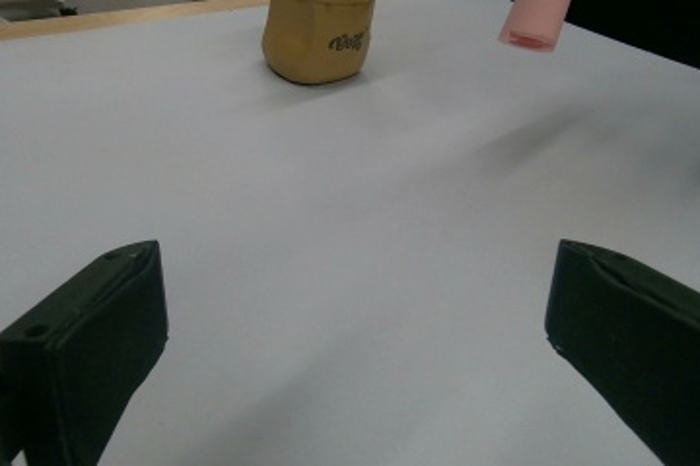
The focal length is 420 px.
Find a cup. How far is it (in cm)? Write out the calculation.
Location: (319, 39)
Opposite edges: (263, 42), (368, 42)
Size in pixels = 368 − 263 = 105 px
Physical size ≈ 8.1 cm
Distance from the camera = focal length × physical size ÷ size in pixels = 420 × 8.1 ÷ 105 = 32.4 cm
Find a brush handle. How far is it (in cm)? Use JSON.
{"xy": [531, 26], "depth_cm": 24.5}
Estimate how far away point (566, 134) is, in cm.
32.0
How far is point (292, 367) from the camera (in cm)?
15.9
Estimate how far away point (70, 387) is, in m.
0.062
